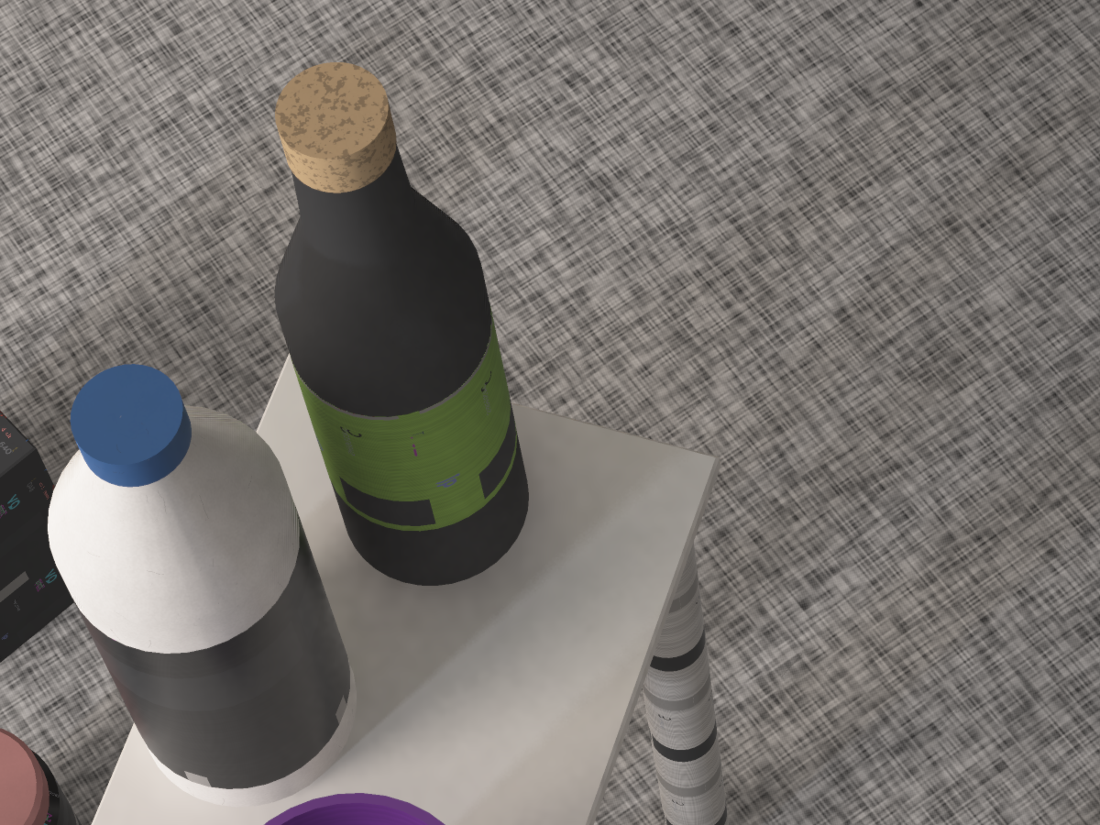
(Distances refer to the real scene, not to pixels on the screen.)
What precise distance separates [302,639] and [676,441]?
0.462 metres

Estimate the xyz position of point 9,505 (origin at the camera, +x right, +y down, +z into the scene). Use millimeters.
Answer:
(-209, 36, 1359)

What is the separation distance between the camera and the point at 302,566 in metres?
0.997

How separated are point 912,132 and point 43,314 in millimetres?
382

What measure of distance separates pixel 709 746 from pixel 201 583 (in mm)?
356

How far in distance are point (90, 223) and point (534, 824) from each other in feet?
1.780

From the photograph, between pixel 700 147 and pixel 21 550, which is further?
pixel 700 147

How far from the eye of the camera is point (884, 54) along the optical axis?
5.042 feet

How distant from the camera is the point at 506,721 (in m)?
1.088

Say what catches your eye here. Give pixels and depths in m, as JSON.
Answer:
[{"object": "bottle", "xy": [393, 343], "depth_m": 0.982}]

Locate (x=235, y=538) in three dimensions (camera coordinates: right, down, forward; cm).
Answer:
(-8.6, 3.4, 95.8)

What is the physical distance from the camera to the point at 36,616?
4.698 ft

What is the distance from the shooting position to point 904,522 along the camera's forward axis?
1431 mm

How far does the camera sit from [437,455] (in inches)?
40.80

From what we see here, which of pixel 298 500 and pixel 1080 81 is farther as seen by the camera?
pixel 1080 81

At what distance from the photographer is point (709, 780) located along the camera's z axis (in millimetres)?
1294

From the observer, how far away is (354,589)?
111.4cm

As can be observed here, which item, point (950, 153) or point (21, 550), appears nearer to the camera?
point (21, 550)
